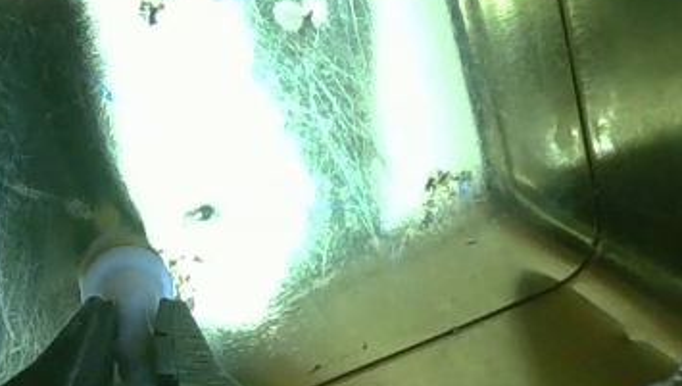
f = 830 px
Is pixel (291,275) in excess of 7.8 centimeters from the lens?
Yes.
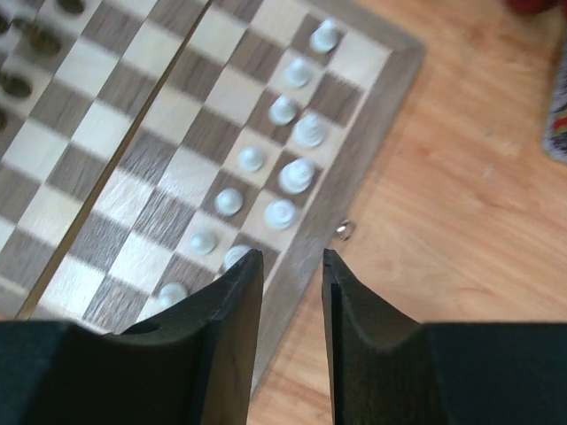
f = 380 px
Is pixel (370,52) in excess of 10 centimeters from the lens?
Yes.
